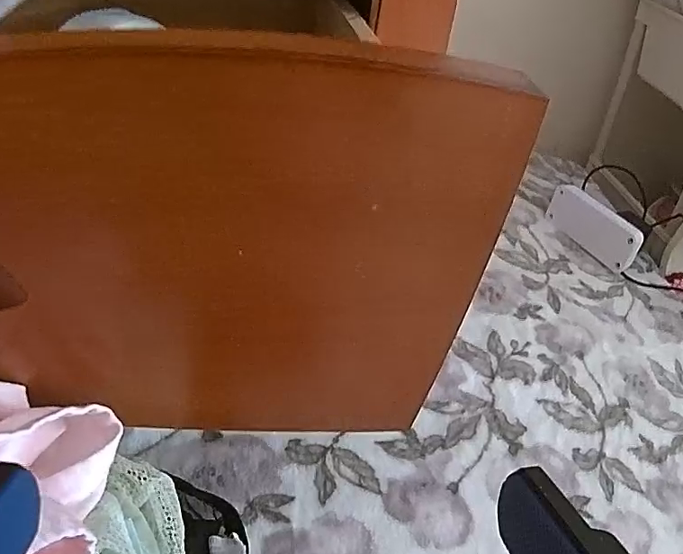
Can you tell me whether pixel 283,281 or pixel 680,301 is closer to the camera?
pixel 283,281
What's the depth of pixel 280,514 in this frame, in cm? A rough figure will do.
about 30 centimeters
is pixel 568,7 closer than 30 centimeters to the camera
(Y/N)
N
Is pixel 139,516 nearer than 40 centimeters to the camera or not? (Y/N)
Y
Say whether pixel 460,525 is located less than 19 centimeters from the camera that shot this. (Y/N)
N
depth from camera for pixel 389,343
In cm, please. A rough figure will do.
about 18 centimeters
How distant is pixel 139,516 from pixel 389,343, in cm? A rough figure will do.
about 11 centimeters
